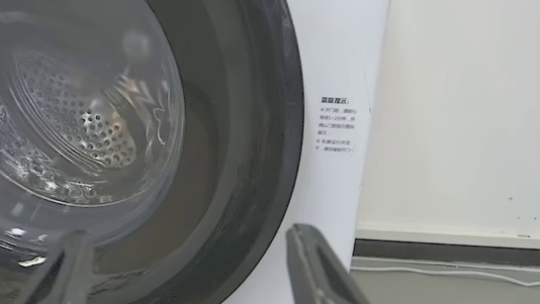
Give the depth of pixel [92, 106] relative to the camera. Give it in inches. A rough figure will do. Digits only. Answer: 17
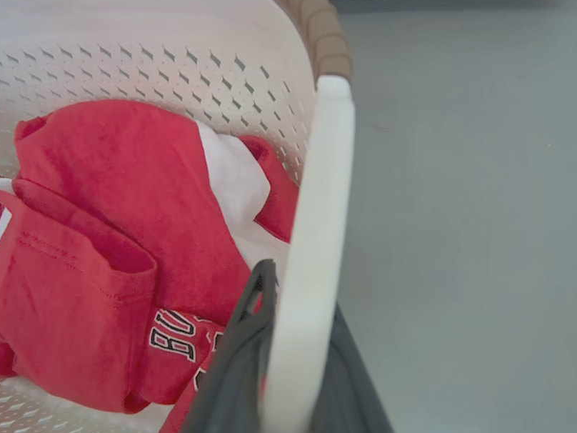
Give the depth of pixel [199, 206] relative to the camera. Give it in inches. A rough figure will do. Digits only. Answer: 6
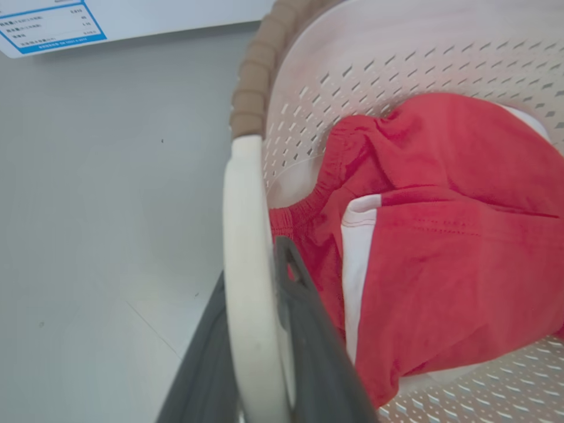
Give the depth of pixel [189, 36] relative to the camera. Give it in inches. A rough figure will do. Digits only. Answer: 9
